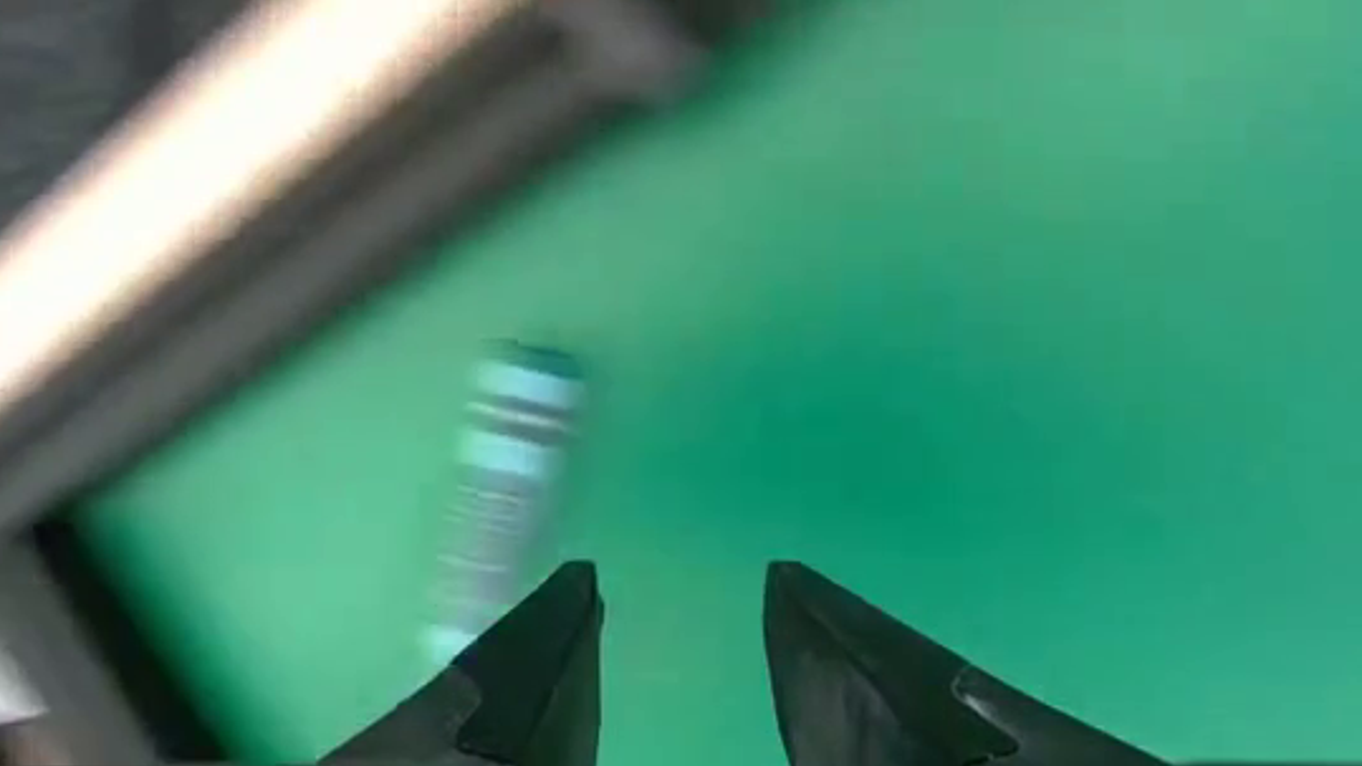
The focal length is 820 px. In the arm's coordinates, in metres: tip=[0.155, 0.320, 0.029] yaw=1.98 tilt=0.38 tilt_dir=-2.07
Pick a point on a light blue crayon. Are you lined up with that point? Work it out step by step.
Light blue crayon: at (509, 479)
Where the gripper would land: (708, 563)
Offset right in the image ≈ -0.035 m
Offset up in the image ≈ 0.014 m
Image right, in the arm's axes = (cos(yaw), sin(yaw)) = (cos(1.98), sin(1.98)) = (-0.398, 0.917)
Image up, in the arm's axes = (-sin(yaw), cos(yaw)) = (-0.917, -0.398)
Move = offset right × image right + offset up × image up = -0.035 × (-0.398, 0.917) + 0.014 × (-0.917, -0.398) = (0.001, -0.038) m
New position = tip + move = (0.155, 0.320) + (0.001, -0.038) = (0.156, 0.282) m
Distance to move = √(0.001² + (-0.038)²) = 0.038 m
Lined up (within 0.02 m)? 0.038 ≥ 0.02, so no
